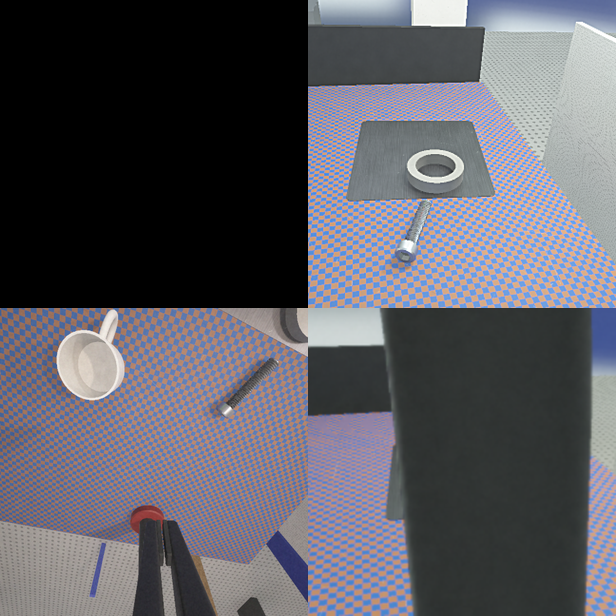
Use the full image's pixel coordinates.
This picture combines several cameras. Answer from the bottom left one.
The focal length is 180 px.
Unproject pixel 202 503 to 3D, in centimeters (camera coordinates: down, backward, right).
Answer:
(10.6, -46.9, 12.2)

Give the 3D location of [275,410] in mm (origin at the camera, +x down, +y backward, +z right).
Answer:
(-102, -370, 238)

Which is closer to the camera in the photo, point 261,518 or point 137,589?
point 137,589

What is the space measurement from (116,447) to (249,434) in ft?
0.93

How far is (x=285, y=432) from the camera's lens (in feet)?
1.29

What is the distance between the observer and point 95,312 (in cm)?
27.9

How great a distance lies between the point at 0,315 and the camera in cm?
27.1

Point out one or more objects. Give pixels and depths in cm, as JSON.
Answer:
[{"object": "bolt", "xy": [247, 388], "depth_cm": 32.5}, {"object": "mug", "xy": [92, 361], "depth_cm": 30.5}]

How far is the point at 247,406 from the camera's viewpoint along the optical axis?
0.36m

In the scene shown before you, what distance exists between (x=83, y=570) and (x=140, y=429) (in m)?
2.26

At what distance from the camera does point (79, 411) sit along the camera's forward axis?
34.5cm

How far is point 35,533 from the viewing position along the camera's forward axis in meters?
1.73

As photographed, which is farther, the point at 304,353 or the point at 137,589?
the point at 304,353

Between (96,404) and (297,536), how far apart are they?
2.954ft

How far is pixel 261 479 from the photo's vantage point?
0.45m

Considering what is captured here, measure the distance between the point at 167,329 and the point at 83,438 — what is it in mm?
249

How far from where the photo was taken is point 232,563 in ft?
6.88
